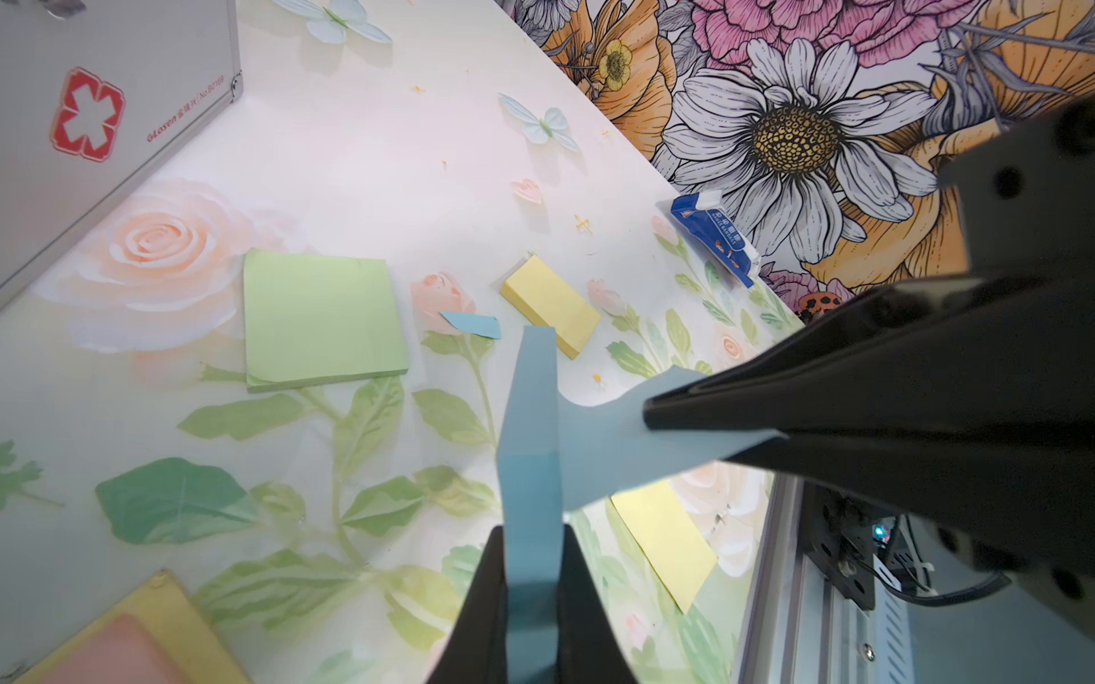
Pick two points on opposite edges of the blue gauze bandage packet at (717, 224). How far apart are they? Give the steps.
True span: about 11.8 cm
Endpoints: (686, 195), (754, 259)
Span in the image = sqrt((754 - 686)^2 + (259 - 195)^2) = 93 px
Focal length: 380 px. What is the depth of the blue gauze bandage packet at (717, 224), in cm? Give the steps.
Distance = focal length * true span / span in the image = 380 * 11.8 / 93 = 48.2 cm
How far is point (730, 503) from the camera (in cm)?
30.4
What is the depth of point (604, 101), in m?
0.670
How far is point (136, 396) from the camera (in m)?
0.166
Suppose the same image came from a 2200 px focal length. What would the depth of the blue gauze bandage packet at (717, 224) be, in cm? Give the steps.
Distance = focal length * true span / span in the image = 2200 * 11.8 / 93 = 279.1 cm
